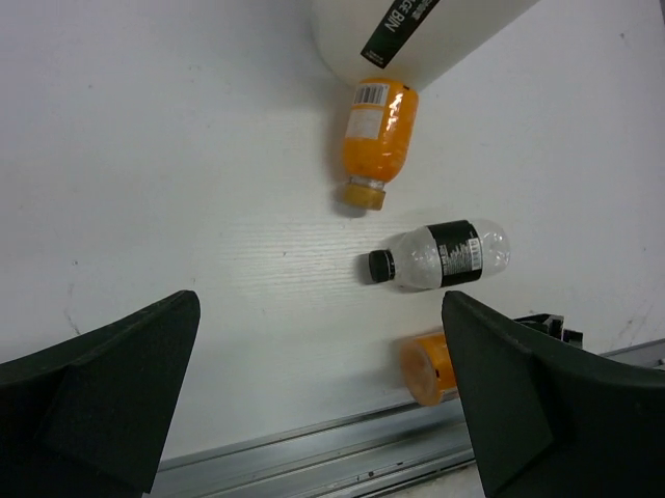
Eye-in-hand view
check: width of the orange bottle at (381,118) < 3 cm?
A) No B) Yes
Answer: A)
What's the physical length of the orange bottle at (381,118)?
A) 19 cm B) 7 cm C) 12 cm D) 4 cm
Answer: C)
